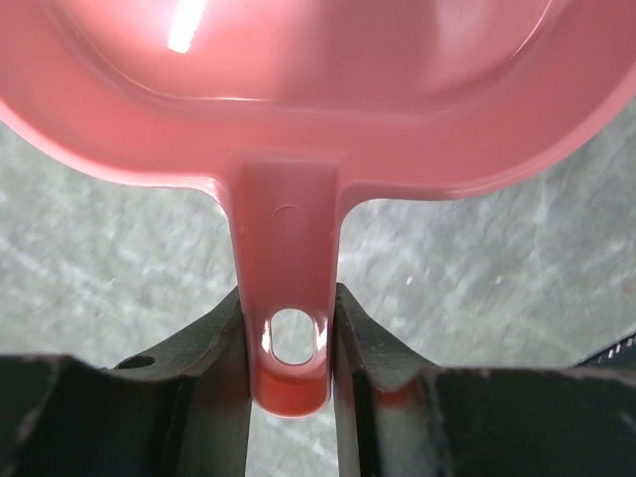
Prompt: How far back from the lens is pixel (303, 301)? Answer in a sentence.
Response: It's about 114 mm away.

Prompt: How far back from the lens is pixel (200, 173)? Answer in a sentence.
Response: It's about 94 mm away.

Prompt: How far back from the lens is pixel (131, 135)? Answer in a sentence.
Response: It's about 103 mm away.

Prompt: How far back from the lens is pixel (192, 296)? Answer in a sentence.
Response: It's about 250 mm away.

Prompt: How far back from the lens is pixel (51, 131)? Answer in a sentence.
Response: It's about 90 mm away.

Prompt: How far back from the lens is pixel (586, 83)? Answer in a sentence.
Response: It's about 86 mm away.

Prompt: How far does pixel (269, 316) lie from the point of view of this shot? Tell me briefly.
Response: 116 mm.

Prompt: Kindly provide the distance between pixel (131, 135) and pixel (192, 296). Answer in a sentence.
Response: The distance is about 163 mm.

